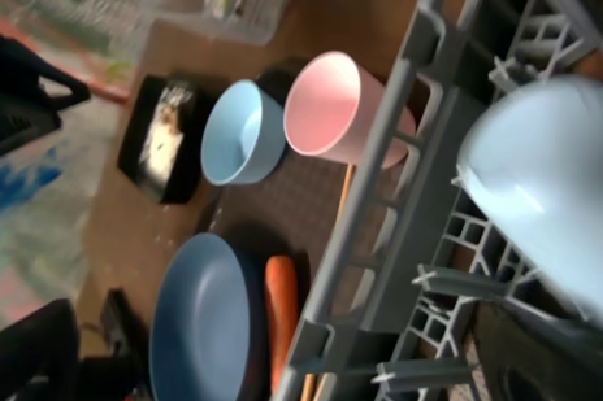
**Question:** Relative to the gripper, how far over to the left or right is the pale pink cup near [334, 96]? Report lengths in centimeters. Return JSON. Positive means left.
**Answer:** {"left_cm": -4.1}

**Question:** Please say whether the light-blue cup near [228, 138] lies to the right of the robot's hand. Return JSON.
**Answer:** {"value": false}

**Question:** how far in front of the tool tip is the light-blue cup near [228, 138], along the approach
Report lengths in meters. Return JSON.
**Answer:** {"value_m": 0.421}

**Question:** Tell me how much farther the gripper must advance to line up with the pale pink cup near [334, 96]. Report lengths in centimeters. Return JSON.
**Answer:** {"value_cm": 25.8}

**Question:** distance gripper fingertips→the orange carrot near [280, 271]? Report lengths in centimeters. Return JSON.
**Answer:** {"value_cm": 29.5}

